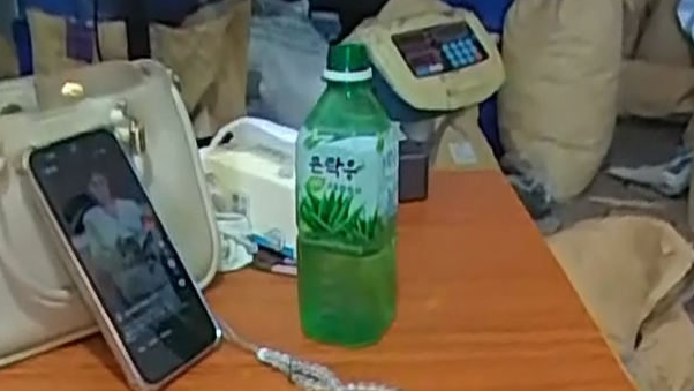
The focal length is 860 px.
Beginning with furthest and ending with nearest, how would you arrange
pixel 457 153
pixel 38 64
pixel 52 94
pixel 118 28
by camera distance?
1. pixel 457 153
2. pixel 38 64
3. pixel 118 28
4. pixel 52 94

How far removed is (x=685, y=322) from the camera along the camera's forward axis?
1298mm

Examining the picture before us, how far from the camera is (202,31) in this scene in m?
1.366

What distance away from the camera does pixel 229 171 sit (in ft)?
2.420

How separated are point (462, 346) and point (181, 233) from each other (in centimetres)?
22.3

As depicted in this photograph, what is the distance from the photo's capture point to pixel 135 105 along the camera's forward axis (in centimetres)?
58.7

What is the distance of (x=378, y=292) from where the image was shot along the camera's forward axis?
59.1 centimetres

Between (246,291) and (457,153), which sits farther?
(457,153)

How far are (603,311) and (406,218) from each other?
2.527 ft

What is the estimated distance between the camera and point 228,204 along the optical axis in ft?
2.406

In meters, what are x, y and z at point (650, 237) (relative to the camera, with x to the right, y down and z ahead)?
(0.483, 0.066, 1.367)

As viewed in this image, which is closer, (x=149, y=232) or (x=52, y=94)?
(x=149, y=232)

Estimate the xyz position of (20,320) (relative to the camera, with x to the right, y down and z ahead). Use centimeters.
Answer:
(-21.0, 8.0, 55.4)

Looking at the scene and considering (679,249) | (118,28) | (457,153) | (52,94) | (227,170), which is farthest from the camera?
(457,153)

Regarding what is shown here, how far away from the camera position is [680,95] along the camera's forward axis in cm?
256.7

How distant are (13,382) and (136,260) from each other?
109 millimetres

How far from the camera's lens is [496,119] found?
82.74 inches

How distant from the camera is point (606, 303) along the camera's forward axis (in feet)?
4.679

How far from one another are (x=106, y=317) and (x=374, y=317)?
0.587 feet

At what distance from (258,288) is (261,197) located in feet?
0.265

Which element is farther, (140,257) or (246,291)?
(246,291)

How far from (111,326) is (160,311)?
0.122 feet

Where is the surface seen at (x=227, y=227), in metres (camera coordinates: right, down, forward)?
(-0.100, 0.027, 0.718)
